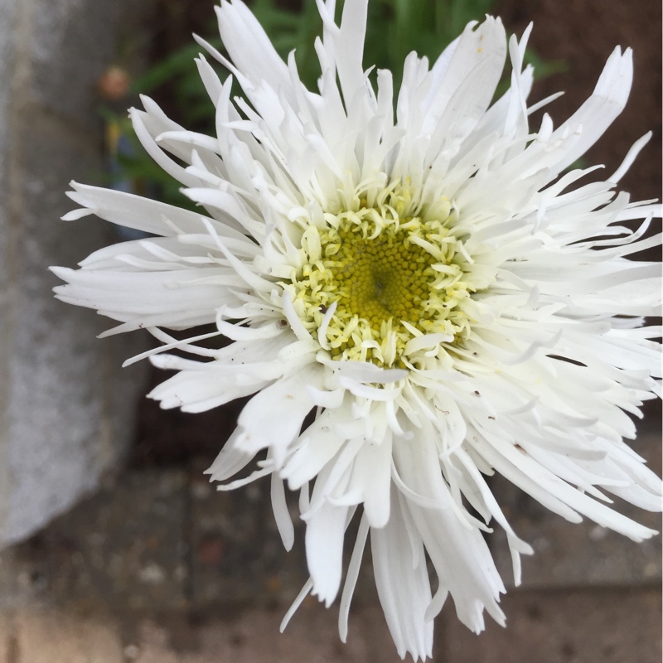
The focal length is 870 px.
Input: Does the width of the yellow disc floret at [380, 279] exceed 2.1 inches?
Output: no
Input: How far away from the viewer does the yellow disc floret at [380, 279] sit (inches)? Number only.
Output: 5.2
